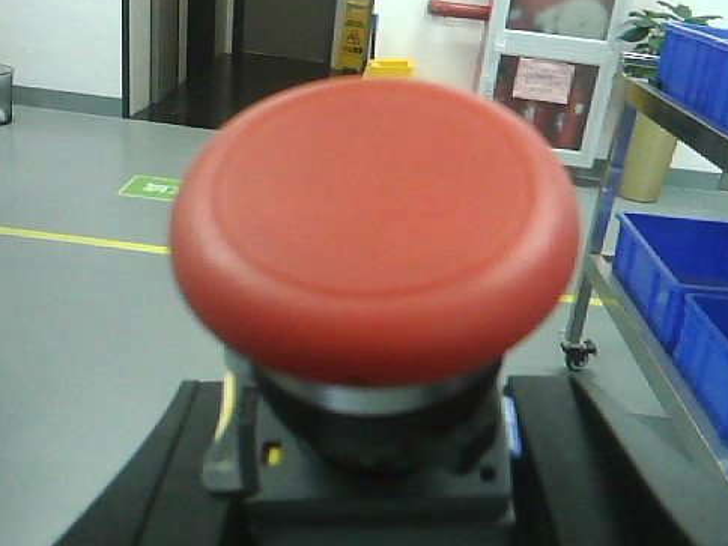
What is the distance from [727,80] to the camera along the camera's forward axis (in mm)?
1455

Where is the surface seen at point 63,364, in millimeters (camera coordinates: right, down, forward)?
(-800, 244, 2030)

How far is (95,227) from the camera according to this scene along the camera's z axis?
2.864 metres

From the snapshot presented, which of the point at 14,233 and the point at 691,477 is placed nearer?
the point at 691,477

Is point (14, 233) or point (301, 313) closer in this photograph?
point (301, 313)

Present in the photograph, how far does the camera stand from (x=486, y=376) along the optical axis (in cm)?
9.1

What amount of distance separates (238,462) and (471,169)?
0.148 ft

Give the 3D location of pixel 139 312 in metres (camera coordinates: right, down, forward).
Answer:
(-0.691, 0.120, 2.317)

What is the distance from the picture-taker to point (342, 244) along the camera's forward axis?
3.04 inches

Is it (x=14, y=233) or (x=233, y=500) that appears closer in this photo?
(x=233, y=500)

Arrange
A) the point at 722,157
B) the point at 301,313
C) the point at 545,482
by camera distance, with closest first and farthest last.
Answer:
1. the point at 301,313
2. the point at 545,482
3. the point at 722,157

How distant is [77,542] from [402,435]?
0.120ft

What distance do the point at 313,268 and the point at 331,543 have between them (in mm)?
40

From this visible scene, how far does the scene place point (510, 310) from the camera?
7.4 cm

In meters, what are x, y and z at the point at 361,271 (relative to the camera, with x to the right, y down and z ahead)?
(0.000, 0.000, 0.075)

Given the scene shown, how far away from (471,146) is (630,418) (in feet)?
0.136

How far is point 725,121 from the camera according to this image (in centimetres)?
145.2

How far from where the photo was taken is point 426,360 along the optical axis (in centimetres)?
7.3

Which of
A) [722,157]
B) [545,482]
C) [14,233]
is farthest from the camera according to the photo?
[14,233]

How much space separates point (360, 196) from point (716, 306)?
167.7cm

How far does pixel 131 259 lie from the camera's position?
8.671 ft

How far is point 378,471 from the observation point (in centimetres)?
9.1
